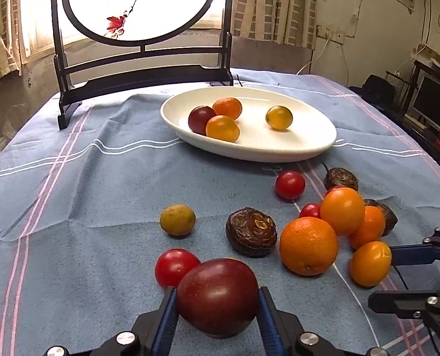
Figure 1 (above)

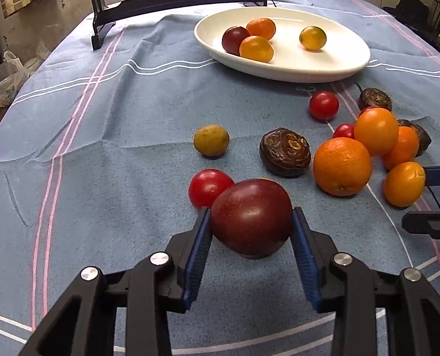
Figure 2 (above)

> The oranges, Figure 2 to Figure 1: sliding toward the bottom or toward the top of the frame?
toward the bottom
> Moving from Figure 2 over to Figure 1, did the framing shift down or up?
up
